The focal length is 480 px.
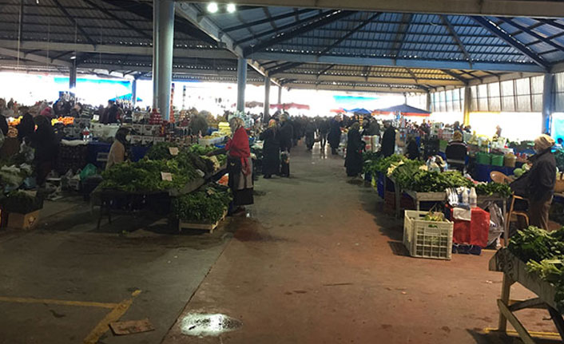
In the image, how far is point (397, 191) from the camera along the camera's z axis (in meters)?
9.15

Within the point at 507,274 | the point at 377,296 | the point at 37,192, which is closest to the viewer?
the point at 507,274

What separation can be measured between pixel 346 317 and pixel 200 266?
6.82ft

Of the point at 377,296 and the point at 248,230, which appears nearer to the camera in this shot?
the point at 377,296

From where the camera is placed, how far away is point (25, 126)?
10.7 metres

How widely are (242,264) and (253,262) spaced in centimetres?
16

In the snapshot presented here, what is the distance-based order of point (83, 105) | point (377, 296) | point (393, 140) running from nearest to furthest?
point (377, 296)
point (393, 140)
point (83, 105)

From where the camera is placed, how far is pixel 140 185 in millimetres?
6945

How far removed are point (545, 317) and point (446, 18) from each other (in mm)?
17333

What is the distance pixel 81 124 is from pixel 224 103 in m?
19.2

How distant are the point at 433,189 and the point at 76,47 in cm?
2006

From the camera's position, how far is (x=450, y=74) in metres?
32.5

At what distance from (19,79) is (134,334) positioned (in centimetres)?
4770

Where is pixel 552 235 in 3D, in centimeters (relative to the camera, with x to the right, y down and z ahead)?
(231, 55, 412)

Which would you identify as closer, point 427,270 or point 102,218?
point 427,270

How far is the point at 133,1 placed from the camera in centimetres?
1653

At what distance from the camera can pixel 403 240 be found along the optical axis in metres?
7.27

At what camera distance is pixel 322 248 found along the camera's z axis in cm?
686

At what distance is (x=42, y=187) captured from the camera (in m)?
10.1

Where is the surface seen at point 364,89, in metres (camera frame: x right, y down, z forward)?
(7.56, -7.52, 44.09)

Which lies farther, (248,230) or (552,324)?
(248,230)

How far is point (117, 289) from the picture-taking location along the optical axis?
489 centimetres

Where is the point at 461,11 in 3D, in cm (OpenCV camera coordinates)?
(472, -423, 1270)
